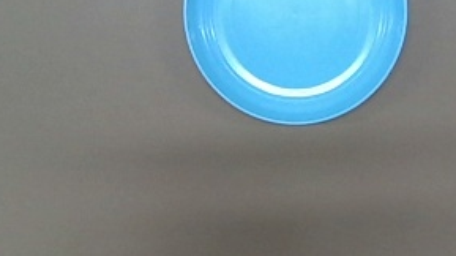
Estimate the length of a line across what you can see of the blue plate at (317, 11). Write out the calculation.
Physical size ≈ 19.5 cm
Endpoints: (185, 11), (406, 11)
Size in the image = 406 − 185 = 221 px
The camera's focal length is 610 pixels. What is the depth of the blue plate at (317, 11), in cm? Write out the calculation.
Distance = focal length × physical size ÷ size in the image = 610 × 19.5 ÷ 221 = 53.8 cm
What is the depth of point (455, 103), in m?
0.571
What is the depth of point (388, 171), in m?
0.583
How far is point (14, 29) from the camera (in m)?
0.569
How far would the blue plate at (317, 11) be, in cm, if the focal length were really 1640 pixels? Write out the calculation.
Distance = focal length × physical size ÷ size in the image = 1640 × 19.5 ÷ 221 = 144.7 cm
